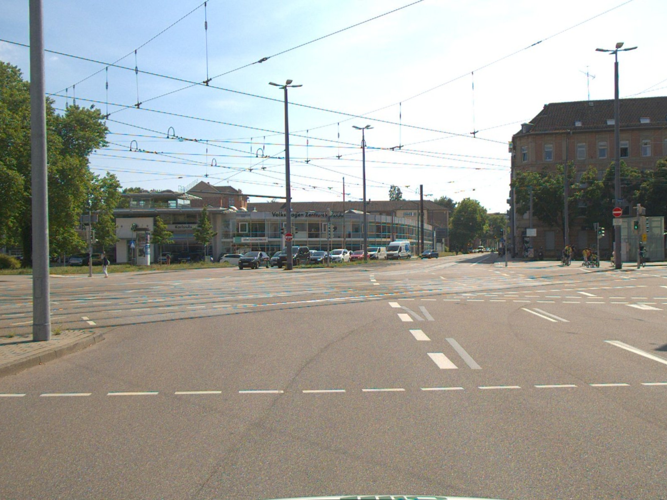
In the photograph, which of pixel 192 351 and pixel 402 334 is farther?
pixel 402 334

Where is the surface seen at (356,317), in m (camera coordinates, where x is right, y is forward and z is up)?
(0.54, 15.66, -1.50)

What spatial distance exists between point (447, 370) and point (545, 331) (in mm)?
5016

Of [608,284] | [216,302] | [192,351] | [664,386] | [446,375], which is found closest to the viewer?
[664,386]

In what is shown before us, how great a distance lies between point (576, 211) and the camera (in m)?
78.3

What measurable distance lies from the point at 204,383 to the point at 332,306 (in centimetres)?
1013

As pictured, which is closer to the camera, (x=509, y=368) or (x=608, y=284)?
(x=509, y=368)

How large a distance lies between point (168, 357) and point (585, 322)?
9344 millimetres

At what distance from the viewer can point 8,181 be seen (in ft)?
193

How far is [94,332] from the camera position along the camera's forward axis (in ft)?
39.1

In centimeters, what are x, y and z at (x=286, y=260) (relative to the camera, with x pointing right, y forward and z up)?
(-410, 5909, -85)

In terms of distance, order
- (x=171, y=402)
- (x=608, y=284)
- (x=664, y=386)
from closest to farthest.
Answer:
(x=171, y=402), (x=664, y=386), (x=608, y=284)

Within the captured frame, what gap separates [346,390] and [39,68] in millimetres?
6966

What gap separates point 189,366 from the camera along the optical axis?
928 centimetres

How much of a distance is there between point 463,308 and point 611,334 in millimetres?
5210

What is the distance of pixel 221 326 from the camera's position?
544 inches

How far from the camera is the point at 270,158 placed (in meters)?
29.3

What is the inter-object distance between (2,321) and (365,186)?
195ft

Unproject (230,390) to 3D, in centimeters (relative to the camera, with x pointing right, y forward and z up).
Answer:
(-116, 768, -152)

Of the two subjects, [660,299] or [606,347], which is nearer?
[606,347]

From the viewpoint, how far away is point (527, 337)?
1238cm

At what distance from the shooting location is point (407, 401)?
709cm

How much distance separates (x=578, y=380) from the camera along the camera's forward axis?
835cm
